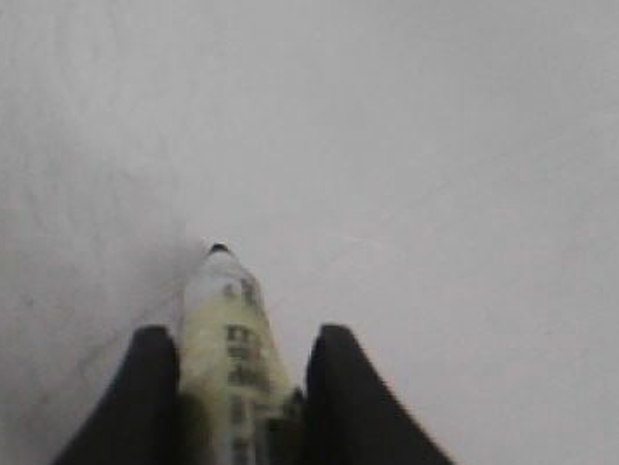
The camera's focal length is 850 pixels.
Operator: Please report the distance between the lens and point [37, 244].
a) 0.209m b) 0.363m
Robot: a
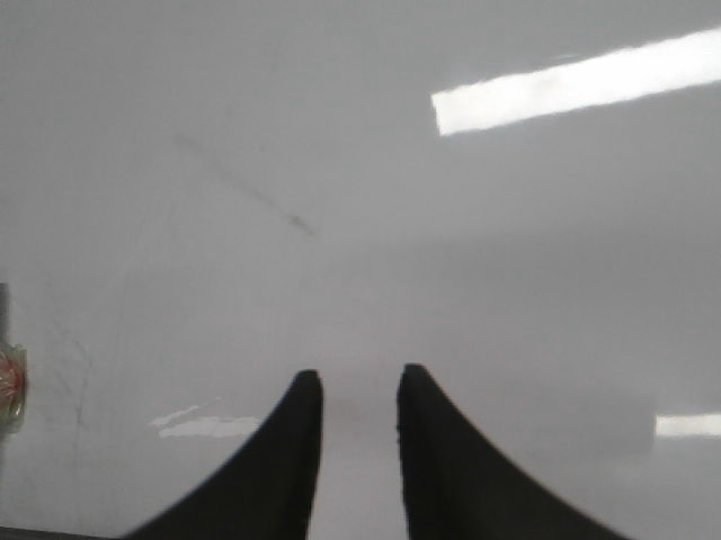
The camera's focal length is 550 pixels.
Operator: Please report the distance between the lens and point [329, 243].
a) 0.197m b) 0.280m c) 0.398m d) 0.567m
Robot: b
